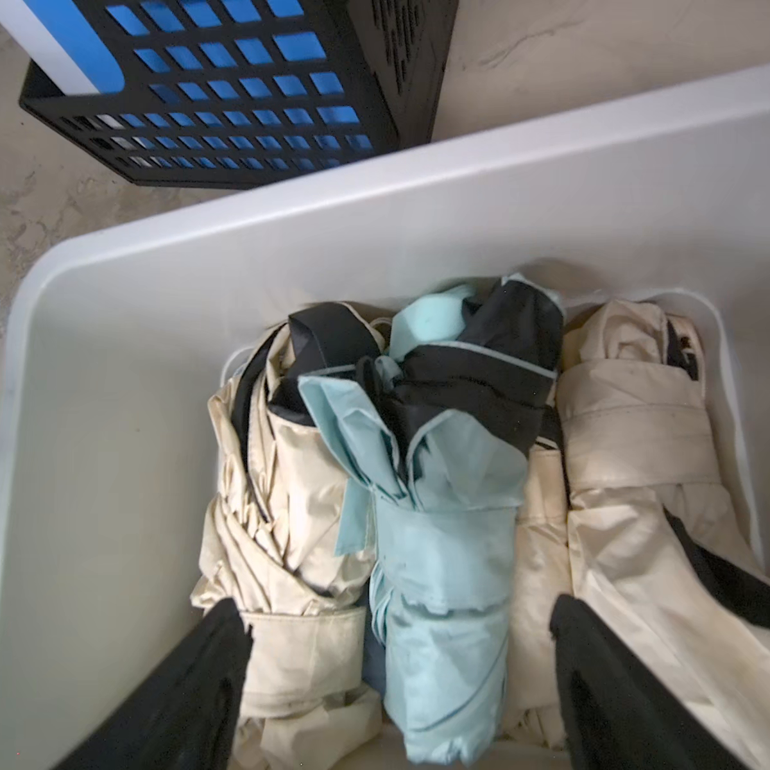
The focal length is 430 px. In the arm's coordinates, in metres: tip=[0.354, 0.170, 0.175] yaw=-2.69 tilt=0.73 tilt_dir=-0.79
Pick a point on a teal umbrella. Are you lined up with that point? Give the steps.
Teal umbrella: at (447, 532)
Going straight down, the gripper lands at: (448, 579)
Offset right in the image ≈ 0.000 m
Offset up in the image ≈ 0.014 m
Image right, in the arm's axes = (cos(yaw), sin(yaw)) = (cos(-2.69), sin(-2.69)) = (-0.900, -0.436)
Image up, in the arm's axes = (-sin(yaw), cos(yaw)) = (0.436, -0.900)
Move = offset right · image right + offset up · image up = 0.000 · (-0.900, -0.436) + 0.014 · (0.436, -0.900) = (0.006, -0.013) m
New position = tip + move = (0.354, 0.170) + (0.006, -0.013) = (0.360, 0.157) m
Distance to move = √(0.006² + (-0.013)²) = 0.014 m
Lined up (within 0.02 m)? 0.014 < 0.02, so yes
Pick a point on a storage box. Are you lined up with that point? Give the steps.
Storage box: at (457, 200)
Going straight down, the gripper lands at: (448, 579)
Offset right in the image ≈ 0.011 m
Offset up in the image ≈ 0.112 m
Image right, in the arm's axes = (cos(yaw), sin(yaw)) = (cos(-2.69), sin(-2.69)) = (-0.900, -0.436)
Image up, in the arm's axes = (-sin(yaw), cos(yaw)) = (0.436, -0.900)
Move = offset right · image right + offset up · image up = 0.011 · (-0.900, -0.436) + 0.112 · (0.436, -0.900) = (0.039, -0.106) m
New position = tip + move = (0.354, 0.170) + (0.039, -0.106) = (0.393, 0.064) m
Distance to move = √(0.039² + (-0.106)²) = 0.113 m
Lined up (within 0.02 m)? 0.113 ≥ 0.02, so no
